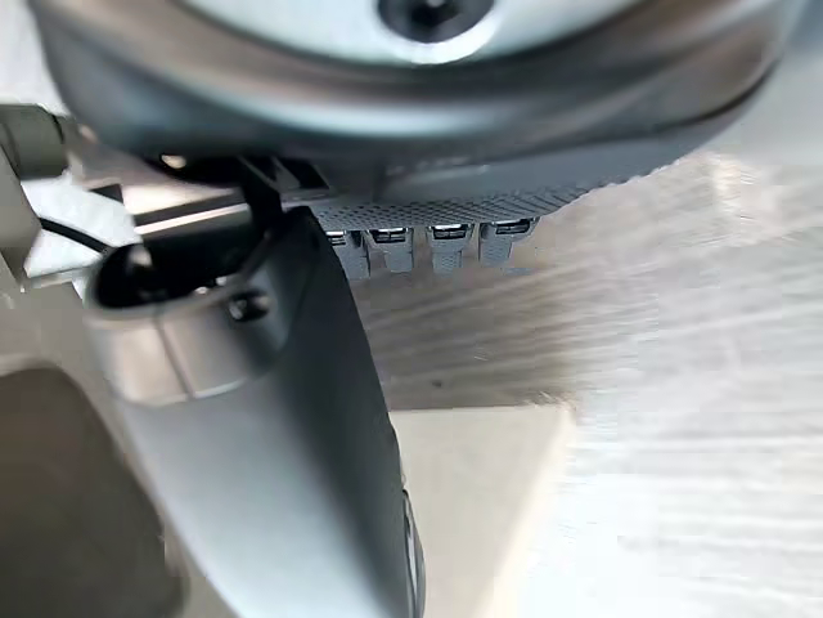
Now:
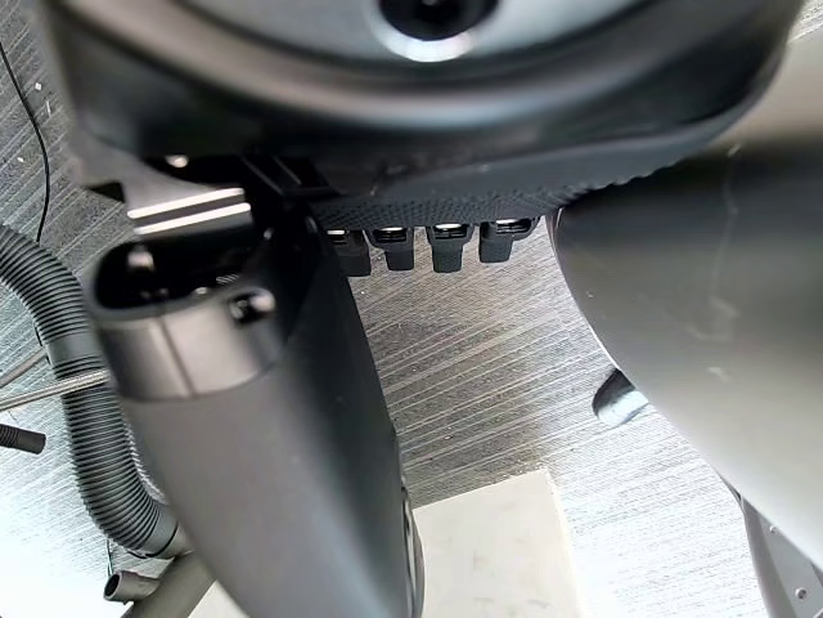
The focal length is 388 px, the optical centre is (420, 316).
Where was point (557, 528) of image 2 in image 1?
[544, 453]
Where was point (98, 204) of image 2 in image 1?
hidden
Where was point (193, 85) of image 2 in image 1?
on the gripper
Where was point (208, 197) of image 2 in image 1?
moved
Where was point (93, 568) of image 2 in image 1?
hidden
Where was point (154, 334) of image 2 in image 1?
on the gripper
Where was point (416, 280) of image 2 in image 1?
hidden
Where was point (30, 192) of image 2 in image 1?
hidden
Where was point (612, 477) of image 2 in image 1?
[632, 433]
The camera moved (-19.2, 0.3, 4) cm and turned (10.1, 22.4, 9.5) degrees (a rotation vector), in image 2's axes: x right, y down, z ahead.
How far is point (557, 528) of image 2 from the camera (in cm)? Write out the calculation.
In image 1: (544, 453)
Lens distortion: small
With the camera's turn undone = (544, 453) rotated by (-10.1, -22.4, -9.5) degrees = (419, 515)
Disparity in x = 419 − 557 = -138 px
Pixels from centre = 419 − 420 = -1 px
Depth = (focal length × move right − pixels from centre × move ahead) ÷ disparity = (388 × (-19.2) − (-1) × 4) ÷ (-138) = (-7449.6 − (-4)) ÷ (-138) = -7445.6 ÷ (-138) = 54.0 cm
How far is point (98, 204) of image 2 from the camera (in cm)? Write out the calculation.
In image 1: hidden, so can't triangulate
Depth by eye ≈ 61.0 cm
